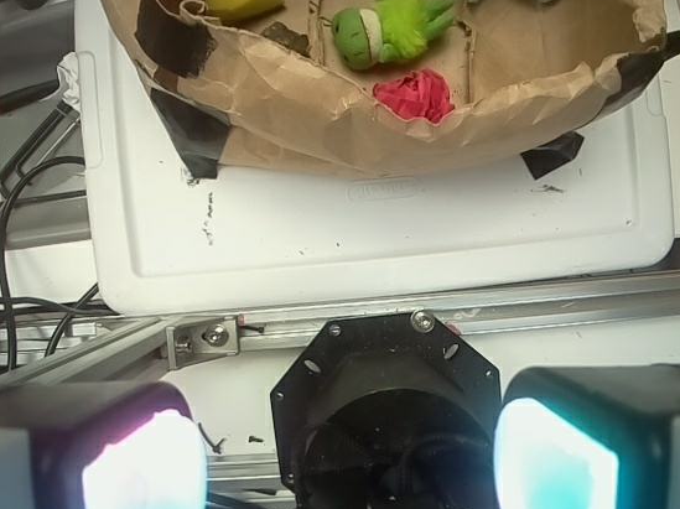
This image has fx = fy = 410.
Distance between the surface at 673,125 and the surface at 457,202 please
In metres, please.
I get 0.174 m.
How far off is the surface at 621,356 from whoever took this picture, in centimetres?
Depth: 27.7 cm.
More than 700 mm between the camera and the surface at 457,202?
no
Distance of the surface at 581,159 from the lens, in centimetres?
The surface at 581,159 sits about 28.2 cm away.
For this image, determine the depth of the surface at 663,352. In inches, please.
10.9 in, roughly.
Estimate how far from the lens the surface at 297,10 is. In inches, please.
I'd say 11.2 in.
